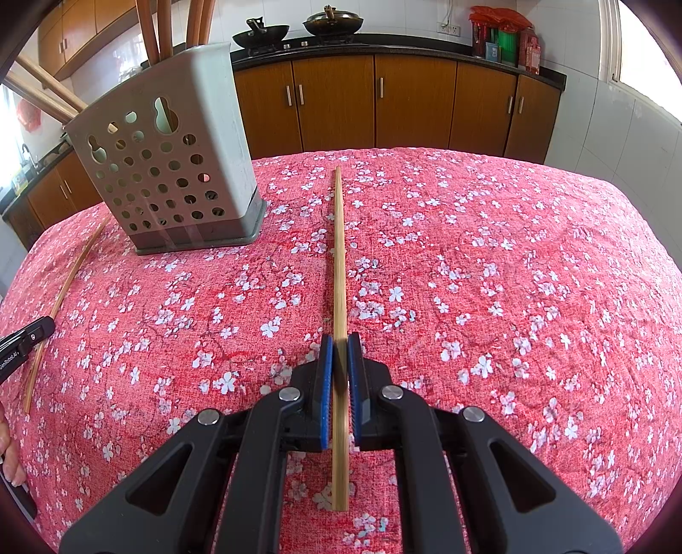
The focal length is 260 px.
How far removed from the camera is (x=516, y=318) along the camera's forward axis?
0.414 feet

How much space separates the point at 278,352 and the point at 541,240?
21.4 cm

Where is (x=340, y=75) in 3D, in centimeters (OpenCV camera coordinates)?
(0.3, -90.1, 92.2)

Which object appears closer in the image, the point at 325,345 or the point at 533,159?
the point at 325,345

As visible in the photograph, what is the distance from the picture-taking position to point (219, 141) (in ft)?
0.41

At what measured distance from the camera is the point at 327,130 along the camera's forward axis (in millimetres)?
1142

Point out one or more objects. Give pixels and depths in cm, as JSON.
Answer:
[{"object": "grey perforated utensil holder", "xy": [170, 162], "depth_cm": 12.5}]

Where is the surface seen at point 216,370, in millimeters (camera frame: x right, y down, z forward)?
(-63, 48, 118)

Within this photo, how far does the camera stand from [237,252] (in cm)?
17.5

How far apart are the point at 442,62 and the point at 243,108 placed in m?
0.97

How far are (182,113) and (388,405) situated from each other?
0.530 feet

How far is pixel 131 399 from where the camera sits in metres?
0.10

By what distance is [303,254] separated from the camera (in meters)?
0.17

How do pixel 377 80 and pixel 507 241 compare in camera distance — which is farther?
pixel 377 80

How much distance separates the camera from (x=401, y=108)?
41.41 inches

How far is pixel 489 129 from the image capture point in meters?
1.09

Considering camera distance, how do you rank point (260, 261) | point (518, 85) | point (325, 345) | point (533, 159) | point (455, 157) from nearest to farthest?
1. point (325, 345)
2. point (260, 261)
3. point (455, 157)
4. point (518, 85)
5. point (533, 159)
